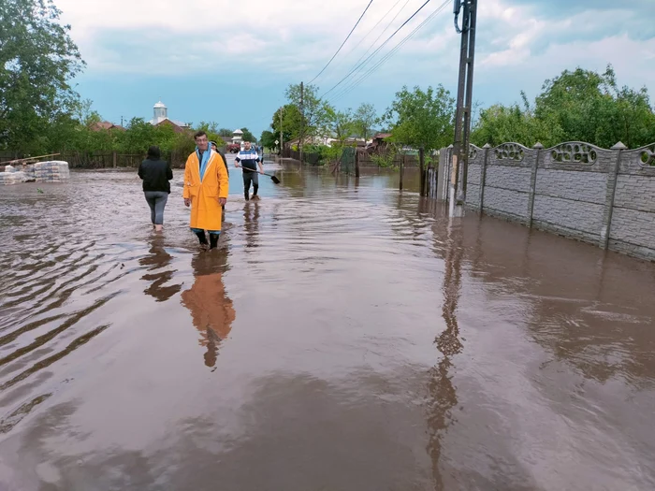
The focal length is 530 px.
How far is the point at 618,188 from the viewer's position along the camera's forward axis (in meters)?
8.59

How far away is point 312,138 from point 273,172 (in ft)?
90.4

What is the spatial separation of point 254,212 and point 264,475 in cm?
1062

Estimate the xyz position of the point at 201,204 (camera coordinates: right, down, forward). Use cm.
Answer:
(-182, -60, 768)

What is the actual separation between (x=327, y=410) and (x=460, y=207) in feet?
33.4

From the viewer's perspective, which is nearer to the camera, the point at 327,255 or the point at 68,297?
the point at 68,297

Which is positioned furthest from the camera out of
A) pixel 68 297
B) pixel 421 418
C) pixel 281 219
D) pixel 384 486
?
pixel 281 219

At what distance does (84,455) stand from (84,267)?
15.2 ft

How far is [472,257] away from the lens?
8.29 metres

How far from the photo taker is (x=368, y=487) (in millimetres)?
2650

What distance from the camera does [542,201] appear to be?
10984 mm

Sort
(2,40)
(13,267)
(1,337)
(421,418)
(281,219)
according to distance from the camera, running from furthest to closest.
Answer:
(2,40) > (281,219) > (13,267) > (1,337) > (421,418)

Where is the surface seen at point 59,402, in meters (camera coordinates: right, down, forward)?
(-1.76, 1.03, 3.47)

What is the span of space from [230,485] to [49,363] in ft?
7.18

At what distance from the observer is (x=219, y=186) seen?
7738 mm

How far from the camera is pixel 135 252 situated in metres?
8.08

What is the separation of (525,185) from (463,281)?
5892mm

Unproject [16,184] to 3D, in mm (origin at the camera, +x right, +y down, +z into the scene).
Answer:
(-13100, -2561, 22328)

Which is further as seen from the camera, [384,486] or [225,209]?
[225,209]

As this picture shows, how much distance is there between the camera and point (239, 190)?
2014 centimetres

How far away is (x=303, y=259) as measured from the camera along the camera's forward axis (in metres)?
7.74

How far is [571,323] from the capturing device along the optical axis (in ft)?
16.8

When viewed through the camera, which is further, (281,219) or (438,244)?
(281,219)
